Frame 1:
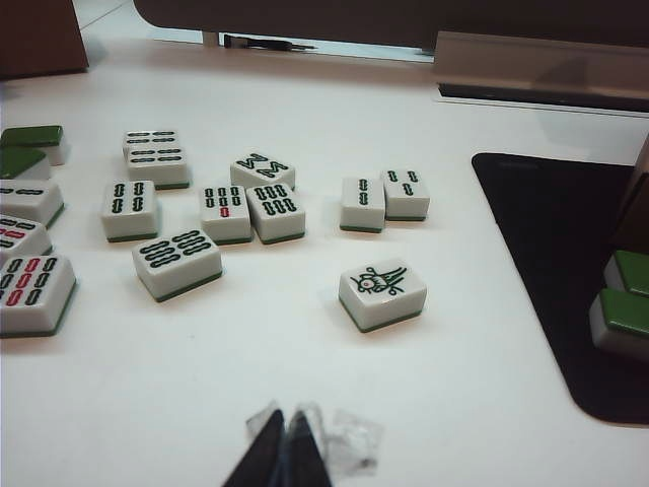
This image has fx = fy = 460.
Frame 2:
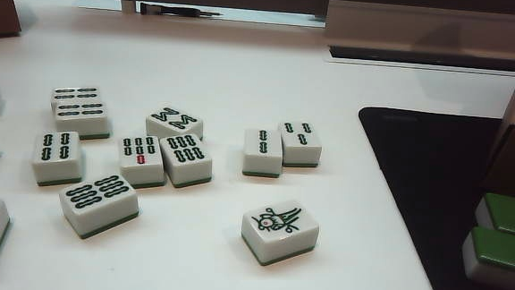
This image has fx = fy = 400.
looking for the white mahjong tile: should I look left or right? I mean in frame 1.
Left
